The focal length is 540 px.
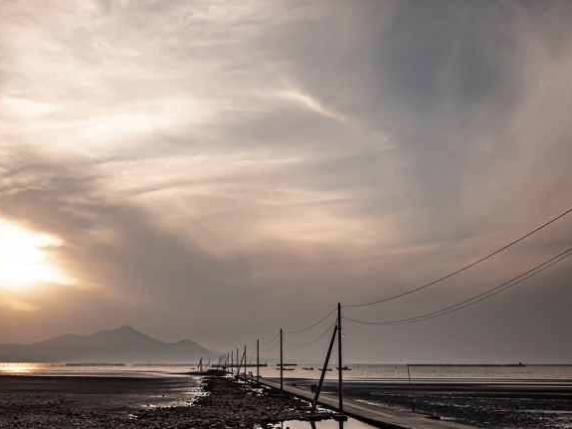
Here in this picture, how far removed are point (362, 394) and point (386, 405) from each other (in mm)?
17899

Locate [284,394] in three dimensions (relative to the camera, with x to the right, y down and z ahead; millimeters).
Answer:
(-361, 19556, 56774)

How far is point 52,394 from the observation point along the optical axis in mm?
49725

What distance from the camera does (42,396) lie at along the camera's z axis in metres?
46.5

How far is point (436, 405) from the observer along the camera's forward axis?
164ft

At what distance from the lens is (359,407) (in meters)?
41.1

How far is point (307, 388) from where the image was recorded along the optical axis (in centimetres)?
6798

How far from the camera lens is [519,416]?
41.0m

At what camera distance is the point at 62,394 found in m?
50.0

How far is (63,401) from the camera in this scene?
40.8m

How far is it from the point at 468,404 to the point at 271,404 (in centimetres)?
2008

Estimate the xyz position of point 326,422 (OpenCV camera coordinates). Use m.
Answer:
(2.49, 13.40, 33.97)

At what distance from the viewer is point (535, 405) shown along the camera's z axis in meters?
52.6

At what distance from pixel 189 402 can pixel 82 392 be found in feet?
52.1

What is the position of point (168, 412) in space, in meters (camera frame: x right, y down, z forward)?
(-7.88, 13.38, 34.28)

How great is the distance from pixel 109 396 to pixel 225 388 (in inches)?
988

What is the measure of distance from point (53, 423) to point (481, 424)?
2550 cm
